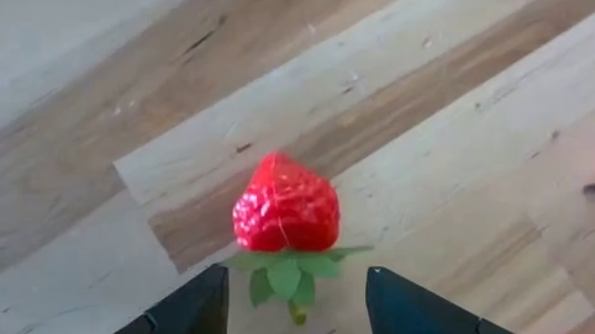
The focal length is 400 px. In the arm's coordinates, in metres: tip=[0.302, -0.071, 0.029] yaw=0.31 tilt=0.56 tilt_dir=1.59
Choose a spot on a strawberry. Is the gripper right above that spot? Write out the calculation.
Strawberry: pixel (285, 203)
Where the gripper would land: (278, 286)
Offset right in the image: about -0.003 m
Offset up in the image: about 0.022 m
Image right, in the arm's axes = (cos(yaw), sin(yaw)) = (cos(0.31), sin(0.31)) = (0.952, 0.305)
Image up, in the arm's axes = (-sin(yaw), cos(yaw)) = (-0.305, 0.952)
Move = offset right * image right + offset up * image up = -0.003 * (0.952, 0.305) + 0.022 * (-0.305, 0.952) = (-0.010, 0.020) m
Target = tip + move = (0.302, -0.071) + (-0.010, 0.020) = (0.292, -0.051) m
Length of the move = sqrt((-0.010)^2 + 0.020^2) = 0.022 m
Lined up (within 0.02 m)? 0.022 >= 0.02, so no
